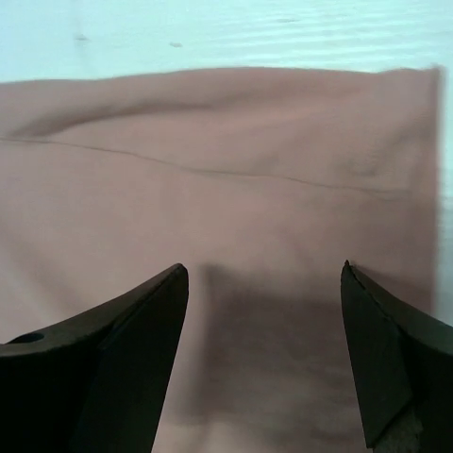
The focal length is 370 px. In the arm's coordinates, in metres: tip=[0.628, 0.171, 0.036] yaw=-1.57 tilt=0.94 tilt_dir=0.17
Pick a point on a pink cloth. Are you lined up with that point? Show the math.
Pink cloth: at (259, 178)
Spot straight below the gripper: (271, 271)
Offset right in the image: about -0.006 m
Offset up in the image: about 0.040 m
Image right, in the arm's axes = (cos(yaw), sin(yaw)) = (cos(-1.57), sin(-1.57)) = (0.001, -1.000)
Image up, in the arm's axes = (-sin(yaw), cos(yaw)) = (1.000, 0.001)
Move = offset right * image right + offset up * image up = -0.006 * (0.001, -1.000) + 0.040 * (1.000, 0.001) = (0.040, 0.006) m
Goal = tip + move = (0.628, 0.171) + (0.040, 0.006) = (0.668, 0.177) m
Distance to move = sqrt(0.040^2 + 0.006^2) = 0.040 m
Lined up (within 0.02 m)? 0.040 >= 0.02, so no
